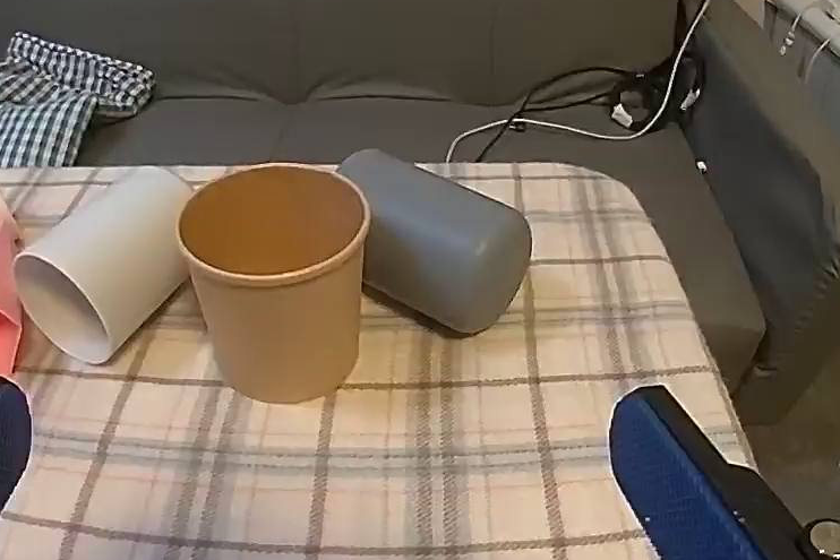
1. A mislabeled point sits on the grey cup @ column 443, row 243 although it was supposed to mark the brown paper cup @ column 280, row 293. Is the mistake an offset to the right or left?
right
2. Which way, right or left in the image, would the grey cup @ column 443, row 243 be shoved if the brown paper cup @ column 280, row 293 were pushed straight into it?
right
